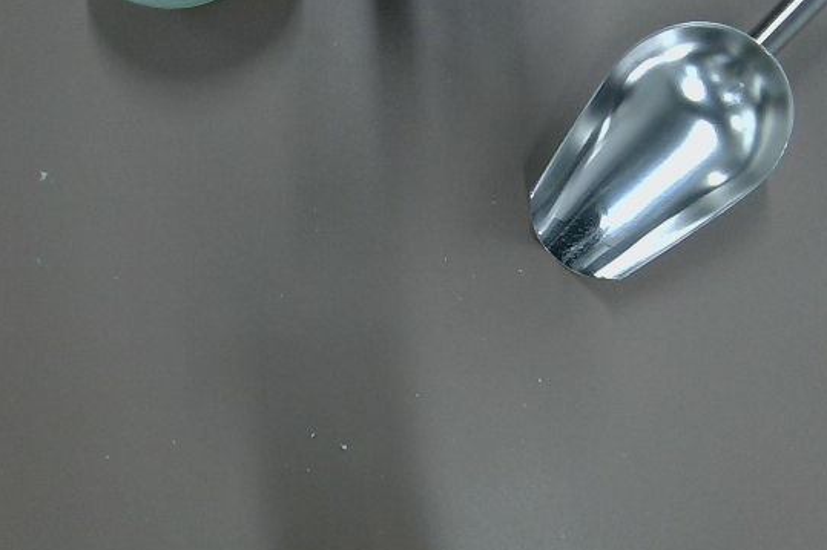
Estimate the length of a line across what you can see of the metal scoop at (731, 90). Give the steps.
Real size ≈ 8.5 cm
Opposite edges: (682, 25), (780, 155)
Size in the image = √((780 − 682)² + (155 − 25)²) = 163 px
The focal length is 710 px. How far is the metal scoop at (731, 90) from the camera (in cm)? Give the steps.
Depth = focal length × real size ÷ size in the image = 710 × 8.5 ÷ 163 = 37.0 cm
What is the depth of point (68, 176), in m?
0.433
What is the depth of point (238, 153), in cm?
42.5
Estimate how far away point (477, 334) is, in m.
0.405
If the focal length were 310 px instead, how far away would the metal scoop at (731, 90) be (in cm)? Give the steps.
Depth = focal length × real size ÷ size in the image = 310 × 8.5 ÷ 163 = 16.2 cm
